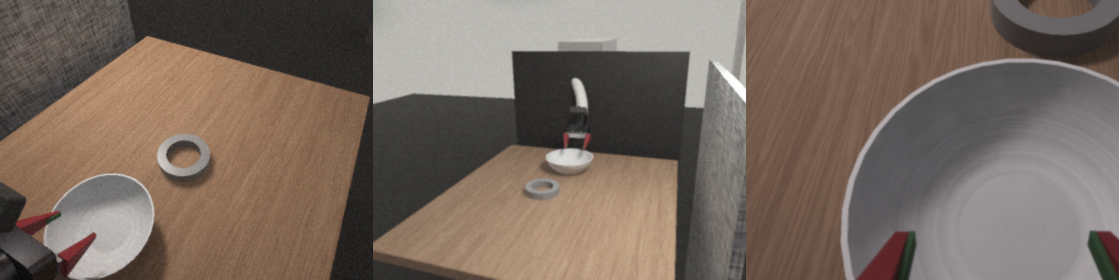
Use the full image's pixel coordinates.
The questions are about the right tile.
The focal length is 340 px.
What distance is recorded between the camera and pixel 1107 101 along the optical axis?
7.57 inches

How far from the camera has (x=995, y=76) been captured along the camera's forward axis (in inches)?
8.27

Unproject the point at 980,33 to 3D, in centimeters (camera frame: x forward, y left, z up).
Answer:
(30.2, -4.5, 9.6)

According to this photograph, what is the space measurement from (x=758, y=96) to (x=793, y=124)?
4.6 centimetres

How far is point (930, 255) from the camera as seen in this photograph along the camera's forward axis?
19.5cm

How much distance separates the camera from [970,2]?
327 mm

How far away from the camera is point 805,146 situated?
26.2 centimetres

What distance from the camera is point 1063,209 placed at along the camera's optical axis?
20.4 centimetres

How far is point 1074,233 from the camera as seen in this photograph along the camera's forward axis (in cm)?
19.5

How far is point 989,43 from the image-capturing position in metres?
0.294

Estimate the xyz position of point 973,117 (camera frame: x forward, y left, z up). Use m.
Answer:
(0.222, -0.028, 0.015)

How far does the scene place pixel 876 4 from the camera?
0.342 metres

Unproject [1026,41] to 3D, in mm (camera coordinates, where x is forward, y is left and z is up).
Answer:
(274, -79, 82)
